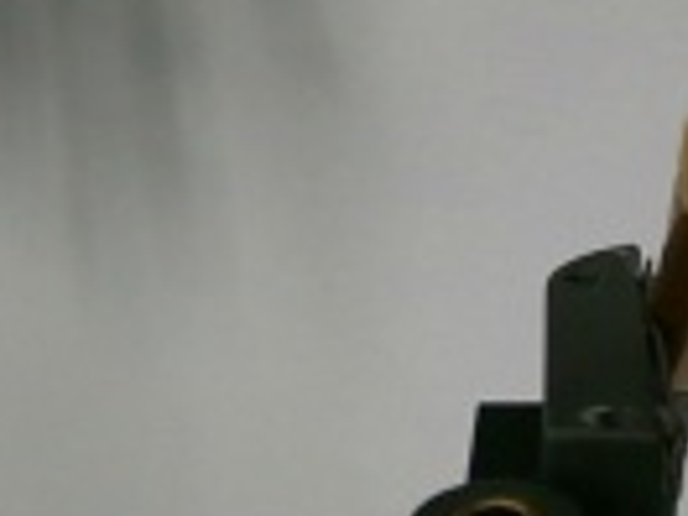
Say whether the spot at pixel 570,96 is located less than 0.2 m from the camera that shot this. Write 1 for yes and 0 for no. 0
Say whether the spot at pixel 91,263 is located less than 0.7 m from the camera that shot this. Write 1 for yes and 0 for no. 1
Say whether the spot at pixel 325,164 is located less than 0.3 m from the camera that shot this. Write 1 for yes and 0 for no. 0
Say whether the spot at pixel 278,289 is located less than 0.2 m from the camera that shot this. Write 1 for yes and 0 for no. 0
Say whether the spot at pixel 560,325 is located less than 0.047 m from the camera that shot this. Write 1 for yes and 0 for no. 0
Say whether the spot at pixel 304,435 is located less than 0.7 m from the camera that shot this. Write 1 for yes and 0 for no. 1
